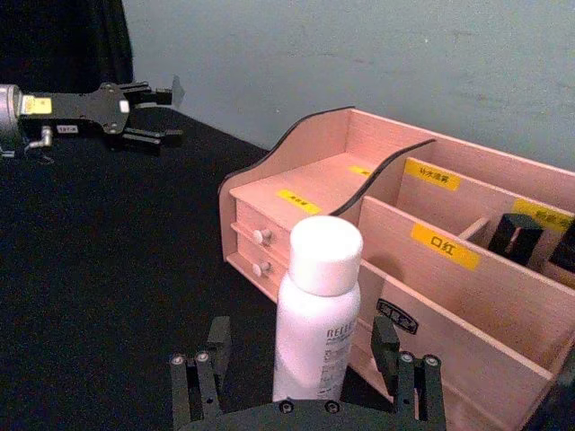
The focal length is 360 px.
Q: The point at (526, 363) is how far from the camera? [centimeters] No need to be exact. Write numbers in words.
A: eighteen centimetres
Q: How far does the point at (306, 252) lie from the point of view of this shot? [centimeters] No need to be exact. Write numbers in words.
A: sixteen centimetres
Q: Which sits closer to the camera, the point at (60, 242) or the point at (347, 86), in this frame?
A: the point at (60, 242)
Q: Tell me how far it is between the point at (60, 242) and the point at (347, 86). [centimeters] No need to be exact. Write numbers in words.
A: forty-one centimetres
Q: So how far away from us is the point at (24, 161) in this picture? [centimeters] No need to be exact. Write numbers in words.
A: fifty-seven centimetres
